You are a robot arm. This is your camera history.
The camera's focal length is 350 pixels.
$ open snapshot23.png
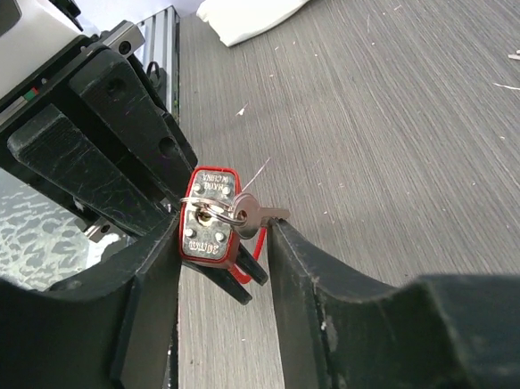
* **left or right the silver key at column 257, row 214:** Right.
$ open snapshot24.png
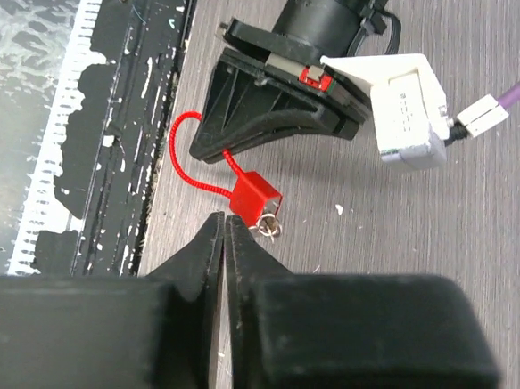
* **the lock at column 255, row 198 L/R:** Right.
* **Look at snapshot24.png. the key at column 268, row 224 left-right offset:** Right 2.8 centimeters.
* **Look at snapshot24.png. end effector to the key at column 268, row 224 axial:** 4.6 centimeters.
